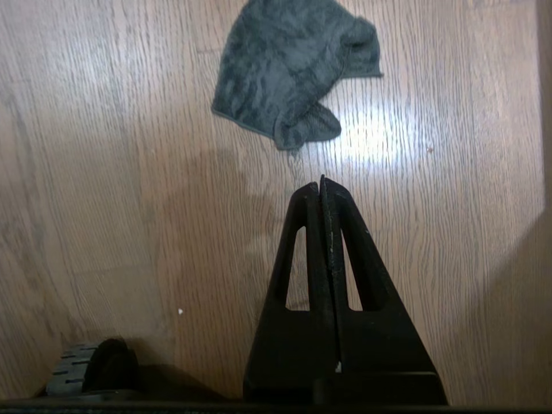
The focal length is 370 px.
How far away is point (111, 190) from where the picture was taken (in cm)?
56.0

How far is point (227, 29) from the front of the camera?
1.711 feet

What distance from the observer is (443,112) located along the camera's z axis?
524 millimetres

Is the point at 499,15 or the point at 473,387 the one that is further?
the point at 473,387

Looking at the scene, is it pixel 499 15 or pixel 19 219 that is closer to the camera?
pixel 499 15

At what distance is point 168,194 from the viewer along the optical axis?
55.6 cm

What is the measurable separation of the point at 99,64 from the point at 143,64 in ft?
0.209

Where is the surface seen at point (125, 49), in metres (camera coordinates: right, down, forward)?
(-0.218, -0.227, 0.531)

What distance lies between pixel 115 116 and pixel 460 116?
50.4 cm

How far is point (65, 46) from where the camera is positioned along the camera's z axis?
0.535m

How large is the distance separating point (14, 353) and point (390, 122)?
698 mm

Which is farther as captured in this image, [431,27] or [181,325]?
[181,325]

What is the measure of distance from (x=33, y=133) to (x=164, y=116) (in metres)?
0.200

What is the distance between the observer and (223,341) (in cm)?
58.3

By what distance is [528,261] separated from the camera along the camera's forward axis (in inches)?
21.59

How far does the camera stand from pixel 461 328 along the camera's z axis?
0.565 meters

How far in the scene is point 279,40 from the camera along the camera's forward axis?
1.688 ft

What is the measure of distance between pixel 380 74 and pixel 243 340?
45.1 cm

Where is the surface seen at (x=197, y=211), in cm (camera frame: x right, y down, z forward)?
(-12.0, 0.6, 55.8)

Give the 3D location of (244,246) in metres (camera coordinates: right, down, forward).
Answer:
(-0.050, 0.059, 0.561)

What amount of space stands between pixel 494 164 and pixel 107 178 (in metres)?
0.576
